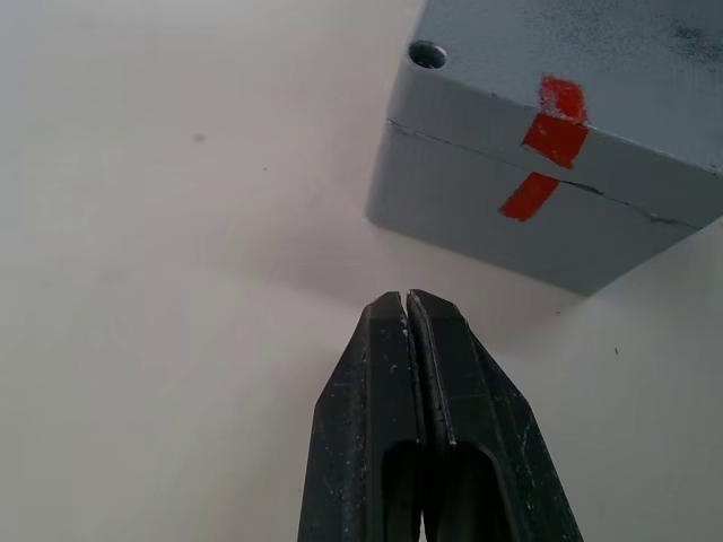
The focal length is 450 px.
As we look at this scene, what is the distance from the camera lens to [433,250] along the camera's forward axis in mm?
136

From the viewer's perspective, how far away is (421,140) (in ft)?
0.329

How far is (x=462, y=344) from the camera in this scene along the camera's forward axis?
0.234ft

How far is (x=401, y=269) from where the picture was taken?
13.2 centimetres

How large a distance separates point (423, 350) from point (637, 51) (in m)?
0.086

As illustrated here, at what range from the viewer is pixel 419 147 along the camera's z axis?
0.336ft

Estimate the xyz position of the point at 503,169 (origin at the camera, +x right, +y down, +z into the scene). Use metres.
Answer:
(0.032, -0.023, 0.101)

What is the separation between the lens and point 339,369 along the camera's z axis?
7.3 centimetres

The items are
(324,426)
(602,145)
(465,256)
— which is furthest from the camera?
(465,256)

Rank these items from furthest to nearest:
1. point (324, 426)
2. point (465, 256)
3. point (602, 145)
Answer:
point (465, 256) > point (602, 145) > point (324, 426)

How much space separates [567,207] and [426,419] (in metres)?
0.069

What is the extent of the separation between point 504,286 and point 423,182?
4.4cm

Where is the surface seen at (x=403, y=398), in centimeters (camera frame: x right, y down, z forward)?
(0.6, 1.8, 6.3)

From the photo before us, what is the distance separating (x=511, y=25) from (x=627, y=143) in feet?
0.121

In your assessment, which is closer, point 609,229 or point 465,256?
point 609,229

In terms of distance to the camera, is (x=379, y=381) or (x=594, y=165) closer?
(x=379, y=381)

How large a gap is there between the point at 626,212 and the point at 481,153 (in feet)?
0.120

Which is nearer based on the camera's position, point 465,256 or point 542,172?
point 542,172

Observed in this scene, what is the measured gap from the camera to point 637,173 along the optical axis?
0.091m

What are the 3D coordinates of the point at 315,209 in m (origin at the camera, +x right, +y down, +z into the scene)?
(-0.015, -0.019, 0.137)

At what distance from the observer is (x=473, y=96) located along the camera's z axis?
8.6cm

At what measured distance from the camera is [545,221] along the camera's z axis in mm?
112

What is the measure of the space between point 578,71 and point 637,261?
0.052 m
